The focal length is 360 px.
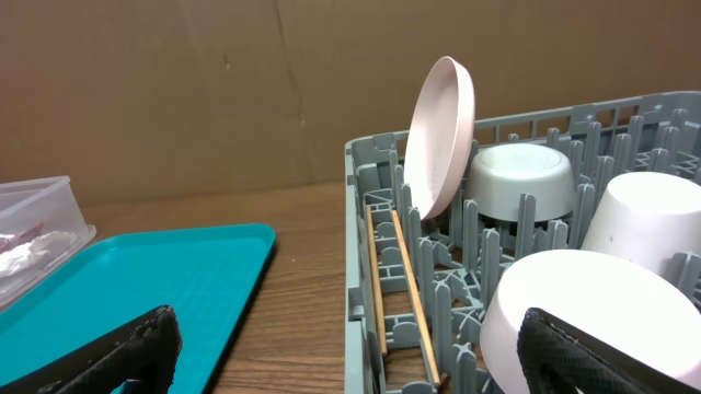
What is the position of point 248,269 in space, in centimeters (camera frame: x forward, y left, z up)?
(43.9, 12.3, -9.2)

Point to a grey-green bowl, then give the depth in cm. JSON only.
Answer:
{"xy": [520, 180], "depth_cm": 34.7}

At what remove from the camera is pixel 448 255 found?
0.37 m

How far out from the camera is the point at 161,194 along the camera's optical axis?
707mm

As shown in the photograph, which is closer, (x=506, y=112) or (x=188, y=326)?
(x=188, y=326)

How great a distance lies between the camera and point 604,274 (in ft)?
0.69

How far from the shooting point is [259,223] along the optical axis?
1.646 feet

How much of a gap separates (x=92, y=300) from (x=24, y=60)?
470 mm

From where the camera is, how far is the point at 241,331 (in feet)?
1.15

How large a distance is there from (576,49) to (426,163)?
30.3cm

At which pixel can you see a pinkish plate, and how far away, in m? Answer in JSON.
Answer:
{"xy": [445, 130], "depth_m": 0.424}

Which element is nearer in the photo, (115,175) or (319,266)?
(319,266)

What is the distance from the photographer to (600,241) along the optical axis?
0.876ft

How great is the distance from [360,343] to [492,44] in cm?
50.3

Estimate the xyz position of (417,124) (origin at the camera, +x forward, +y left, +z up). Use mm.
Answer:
(475, -94, 95)

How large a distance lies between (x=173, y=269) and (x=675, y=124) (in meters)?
0.71

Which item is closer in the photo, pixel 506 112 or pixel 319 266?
pixel 319 266

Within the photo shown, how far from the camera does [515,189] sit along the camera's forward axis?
1.150 feet

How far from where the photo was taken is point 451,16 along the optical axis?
1.694 ft
